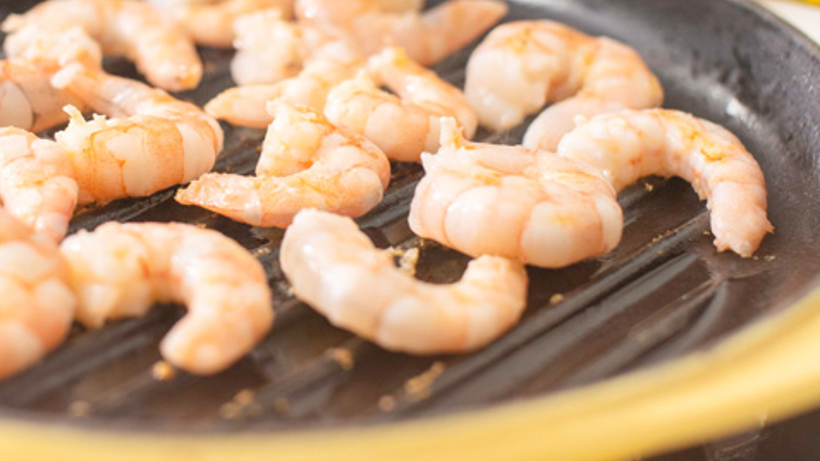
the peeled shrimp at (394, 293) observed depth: 33 centimetres
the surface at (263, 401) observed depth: 32 centimetres
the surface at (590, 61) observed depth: 43 centimetres
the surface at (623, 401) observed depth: 27 centimetres
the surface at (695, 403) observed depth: 27 centimetres
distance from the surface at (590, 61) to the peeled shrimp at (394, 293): 13 centimetres
